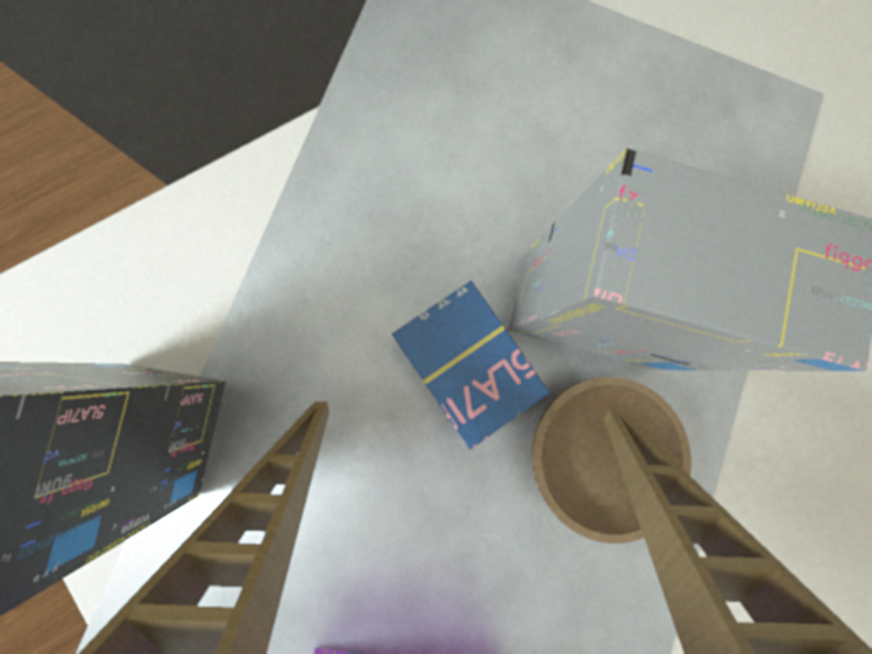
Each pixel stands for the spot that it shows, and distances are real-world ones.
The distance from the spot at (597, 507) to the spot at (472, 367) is 10 cm.
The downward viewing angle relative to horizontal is 83°.
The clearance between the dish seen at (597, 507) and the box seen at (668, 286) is 1 cm.
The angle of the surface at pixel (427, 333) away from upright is 90°.
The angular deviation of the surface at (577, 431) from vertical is 90°.
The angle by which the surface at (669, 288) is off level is 0°.
